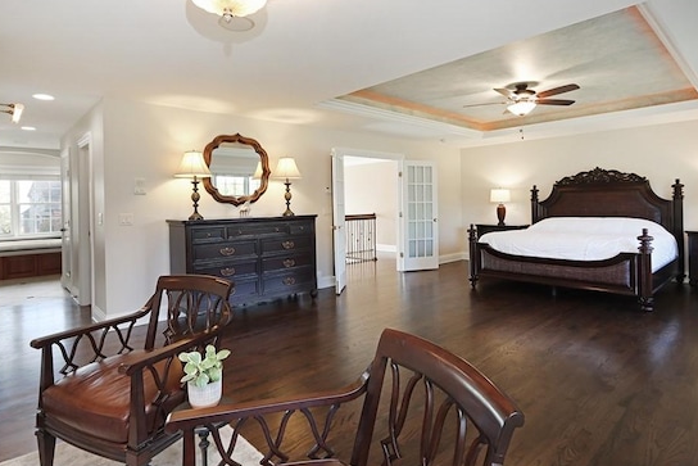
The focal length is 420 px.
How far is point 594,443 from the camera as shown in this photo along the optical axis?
6.97ft

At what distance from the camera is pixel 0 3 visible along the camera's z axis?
2353 mm

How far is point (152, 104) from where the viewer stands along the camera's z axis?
4582 millimetres

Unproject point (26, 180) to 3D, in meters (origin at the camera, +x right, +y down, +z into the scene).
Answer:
(-6.36, -1.04, 8.15)

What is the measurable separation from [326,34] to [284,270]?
3.05 metres

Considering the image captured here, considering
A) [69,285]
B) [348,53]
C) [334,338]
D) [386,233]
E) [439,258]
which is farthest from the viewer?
[386,233]

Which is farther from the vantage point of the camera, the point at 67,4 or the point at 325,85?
the point at 325,85

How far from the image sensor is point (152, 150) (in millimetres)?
4603

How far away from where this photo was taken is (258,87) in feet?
13.5

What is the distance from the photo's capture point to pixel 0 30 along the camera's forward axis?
2681 mm

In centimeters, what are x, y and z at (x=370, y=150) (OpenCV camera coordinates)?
(34, -135, 694)

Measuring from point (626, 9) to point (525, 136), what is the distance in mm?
4620

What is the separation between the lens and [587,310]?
4.79 meters

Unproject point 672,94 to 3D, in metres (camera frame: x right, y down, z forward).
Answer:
(4.12, -1.76, 5.46)

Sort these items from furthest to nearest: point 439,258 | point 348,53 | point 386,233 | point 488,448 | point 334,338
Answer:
point 386,233
point 439,258
point 334,338
point 348,53
point 488,448

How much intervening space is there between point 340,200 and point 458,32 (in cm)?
354

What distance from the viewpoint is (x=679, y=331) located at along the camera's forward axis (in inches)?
153

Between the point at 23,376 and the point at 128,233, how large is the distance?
1.76 metres

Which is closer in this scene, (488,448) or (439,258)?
(488,448)

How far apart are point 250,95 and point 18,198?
6.63 m

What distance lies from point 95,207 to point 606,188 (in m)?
7.30

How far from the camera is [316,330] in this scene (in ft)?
13.5

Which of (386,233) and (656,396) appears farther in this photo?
(386,233)
